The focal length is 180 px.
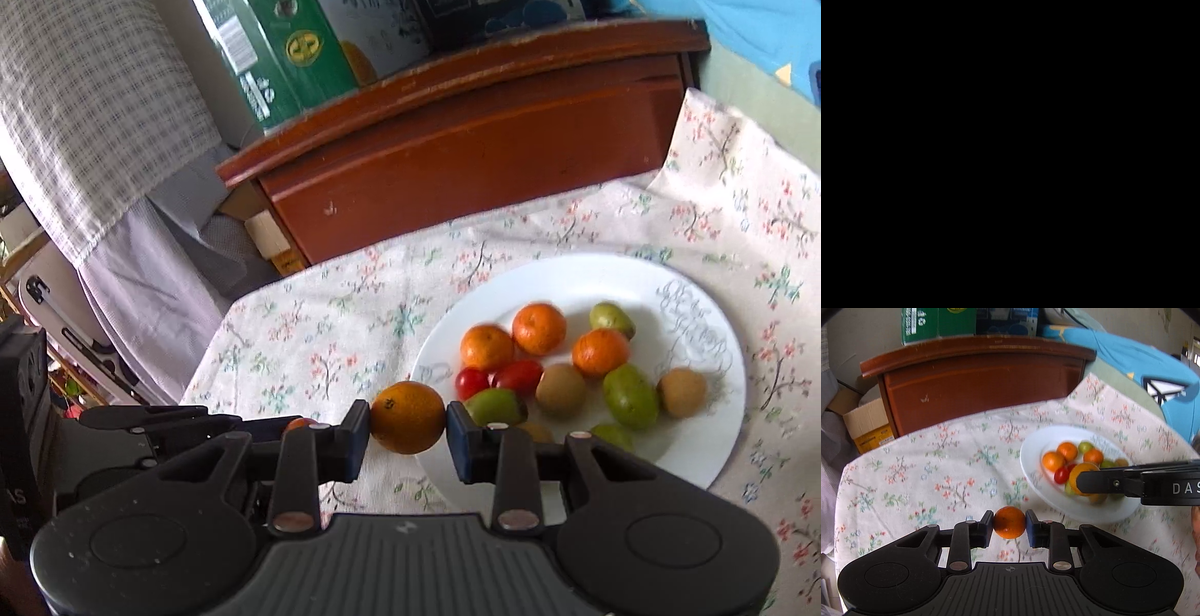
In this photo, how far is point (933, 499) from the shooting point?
0.683 feet

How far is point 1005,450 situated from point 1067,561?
0.231m

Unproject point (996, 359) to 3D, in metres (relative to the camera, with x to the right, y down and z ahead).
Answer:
(-0.026, -0.197, 0.267)

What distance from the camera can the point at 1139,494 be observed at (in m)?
0.084

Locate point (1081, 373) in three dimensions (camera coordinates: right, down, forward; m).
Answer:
(0.182, -0.254, 0.383)

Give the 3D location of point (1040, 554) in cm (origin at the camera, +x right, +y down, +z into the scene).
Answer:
(3.1, 8.7, 17.0)

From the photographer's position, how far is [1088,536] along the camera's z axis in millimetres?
82

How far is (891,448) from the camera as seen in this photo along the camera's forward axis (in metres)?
0.261

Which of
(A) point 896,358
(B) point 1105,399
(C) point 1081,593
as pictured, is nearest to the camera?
(C) point 1081,593

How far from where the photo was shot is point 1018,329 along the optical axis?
407mm

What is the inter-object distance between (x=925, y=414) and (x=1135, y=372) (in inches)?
17.17

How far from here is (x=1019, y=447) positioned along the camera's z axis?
11.37 inches

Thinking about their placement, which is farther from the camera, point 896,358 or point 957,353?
point 957,353

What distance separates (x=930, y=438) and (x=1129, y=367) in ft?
1.446

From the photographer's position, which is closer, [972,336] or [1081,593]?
[1081,593]

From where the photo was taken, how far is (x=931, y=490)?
217 millimetres

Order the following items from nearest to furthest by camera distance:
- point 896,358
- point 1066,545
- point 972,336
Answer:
point 1066,545 → point 896,358 → point 972,336

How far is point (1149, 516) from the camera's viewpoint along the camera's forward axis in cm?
20.4

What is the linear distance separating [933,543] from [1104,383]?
0.460 metres

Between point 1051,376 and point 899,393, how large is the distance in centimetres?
31.3

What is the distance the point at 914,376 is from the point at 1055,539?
288 millimetres

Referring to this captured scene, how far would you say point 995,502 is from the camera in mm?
212

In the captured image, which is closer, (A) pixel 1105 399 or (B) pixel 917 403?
(B) pixel 917 403
